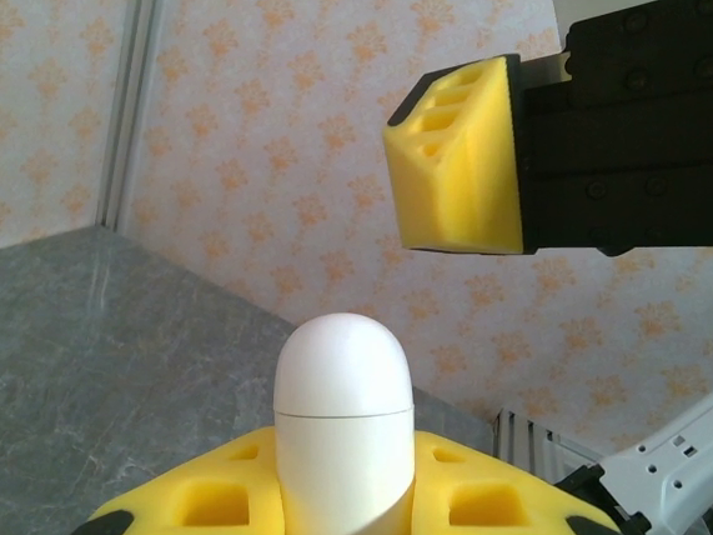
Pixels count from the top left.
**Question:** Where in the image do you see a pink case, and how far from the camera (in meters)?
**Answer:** This photo doesn't show any pink case.

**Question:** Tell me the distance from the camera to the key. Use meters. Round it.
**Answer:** I don't see any key in this image.

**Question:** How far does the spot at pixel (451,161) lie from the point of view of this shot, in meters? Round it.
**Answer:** 0.11 meters

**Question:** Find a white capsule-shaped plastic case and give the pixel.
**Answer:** (344,390)

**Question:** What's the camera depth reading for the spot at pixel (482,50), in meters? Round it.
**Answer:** 0.62 meters

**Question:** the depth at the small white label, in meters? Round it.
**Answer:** This photo doesn't show any small white label.

